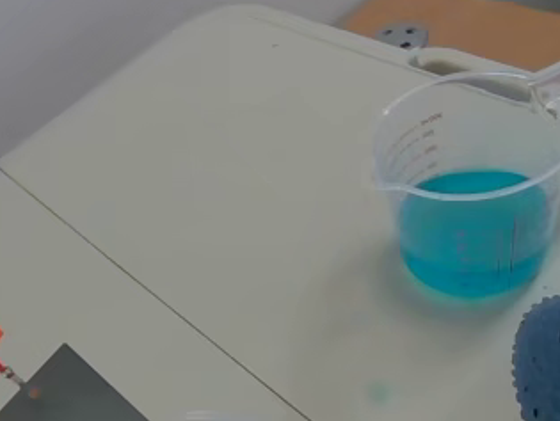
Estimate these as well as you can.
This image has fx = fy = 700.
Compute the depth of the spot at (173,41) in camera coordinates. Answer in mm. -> I'd say 658mm.
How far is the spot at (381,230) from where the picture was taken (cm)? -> Somewhere near 43.5cm.
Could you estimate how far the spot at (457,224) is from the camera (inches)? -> That's 13.5in.
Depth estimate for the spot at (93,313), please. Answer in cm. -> It's roughly 43.2cm from the lens.
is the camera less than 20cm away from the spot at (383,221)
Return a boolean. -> false
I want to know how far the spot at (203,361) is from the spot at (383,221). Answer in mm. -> I'd say 141mm.
